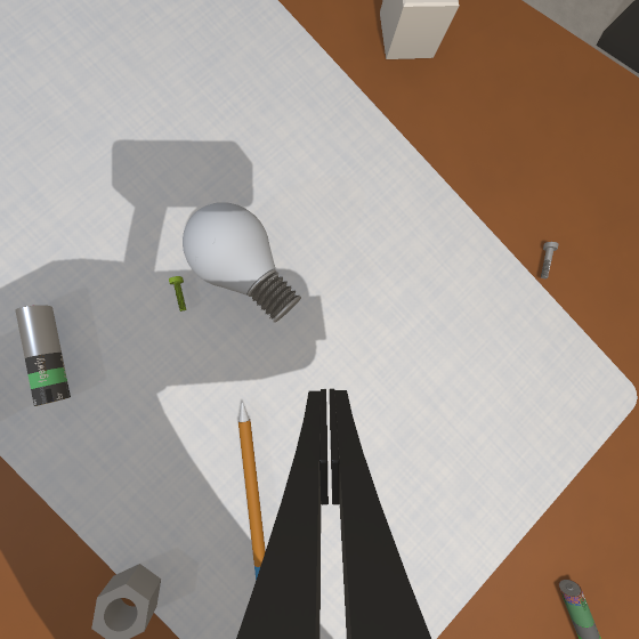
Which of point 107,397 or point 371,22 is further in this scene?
point 371,22

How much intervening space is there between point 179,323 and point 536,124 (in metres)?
0.34

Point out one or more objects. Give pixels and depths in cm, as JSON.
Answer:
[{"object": "bulb", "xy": [236, 256], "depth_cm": 17.0}, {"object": "block", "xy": [414, 26], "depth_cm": 21.5}, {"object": "nut", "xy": [124, 615], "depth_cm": 19.2}, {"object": "battery", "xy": [42, 354], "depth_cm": 18.8}, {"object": "pen", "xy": [251, 488], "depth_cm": 20.2}, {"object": "bolt", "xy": [178, 291], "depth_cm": 20.7}]

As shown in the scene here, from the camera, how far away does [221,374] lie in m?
0.21

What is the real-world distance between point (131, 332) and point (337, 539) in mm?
214

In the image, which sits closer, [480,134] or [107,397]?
[107,397]

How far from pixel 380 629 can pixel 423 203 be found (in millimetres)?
249

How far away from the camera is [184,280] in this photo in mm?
215

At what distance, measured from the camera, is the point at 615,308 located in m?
0.24

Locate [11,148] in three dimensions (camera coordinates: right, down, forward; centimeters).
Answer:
(-22.4, -12.4, 20.9)

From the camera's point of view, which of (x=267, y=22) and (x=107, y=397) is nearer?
(x=107, y=397)

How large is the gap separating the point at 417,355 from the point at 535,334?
0.10 metres

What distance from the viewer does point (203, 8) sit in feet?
0.75

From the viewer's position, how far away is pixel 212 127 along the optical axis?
223 millimetres

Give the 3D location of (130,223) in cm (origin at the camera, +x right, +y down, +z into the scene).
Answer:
(-14.0, -7.2, 21.4)

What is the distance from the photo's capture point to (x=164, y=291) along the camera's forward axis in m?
0.21

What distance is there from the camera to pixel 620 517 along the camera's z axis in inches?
9.23

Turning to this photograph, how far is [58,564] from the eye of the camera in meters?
0.20
